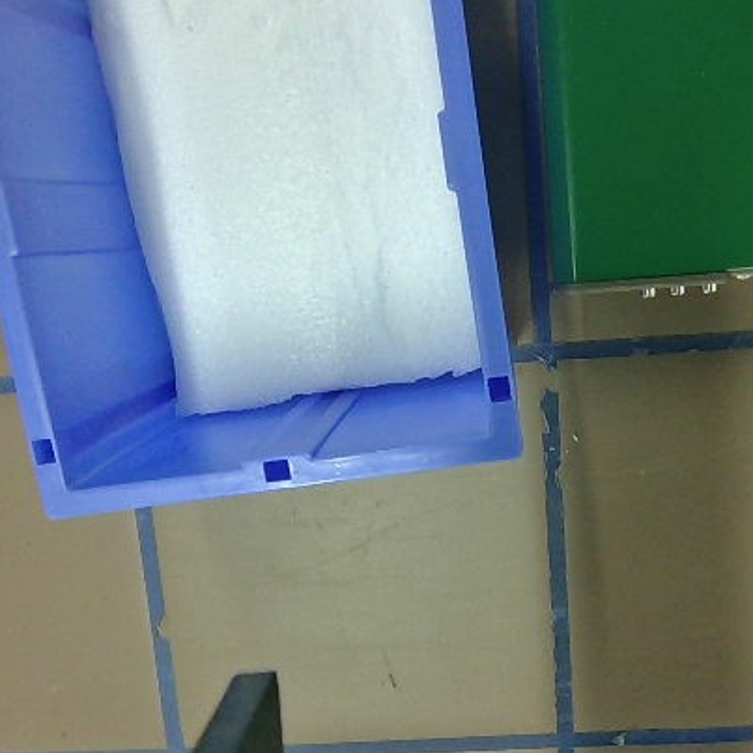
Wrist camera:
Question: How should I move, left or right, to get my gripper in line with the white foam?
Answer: left

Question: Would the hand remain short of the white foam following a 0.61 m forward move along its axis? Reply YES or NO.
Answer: NO.

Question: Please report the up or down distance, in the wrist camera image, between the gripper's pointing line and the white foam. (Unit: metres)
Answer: up 0.178

